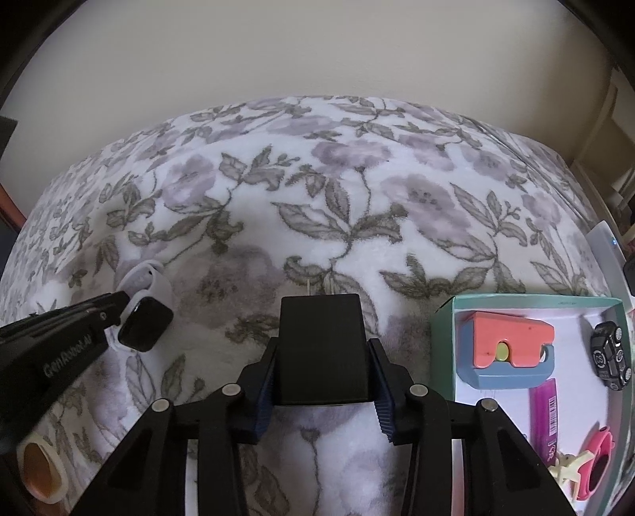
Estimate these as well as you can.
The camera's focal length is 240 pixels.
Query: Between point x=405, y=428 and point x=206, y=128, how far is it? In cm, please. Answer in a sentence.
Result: The Euclidean distance from point x=206, y=128 to point x=405, y=428 measures 34.9 centimeters.
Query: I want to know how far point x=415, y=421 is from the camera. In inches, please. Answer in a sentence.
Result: Point x=415, y=421 appears at a camera distance of 2.6 inches.
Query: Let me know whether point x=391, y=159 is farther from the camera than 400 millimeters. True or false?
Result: False.
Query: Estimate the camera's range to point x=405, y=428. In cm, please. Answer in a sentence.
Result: In this image, the depth of point x=405, y=428 is roughly 6.3 centimeters.
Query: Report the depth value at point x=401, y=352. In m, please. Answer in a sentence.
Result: The camera is separated from point x=401, y=352 by 0.124 meters.
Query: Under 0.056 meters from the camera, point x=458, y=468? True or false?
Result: False.
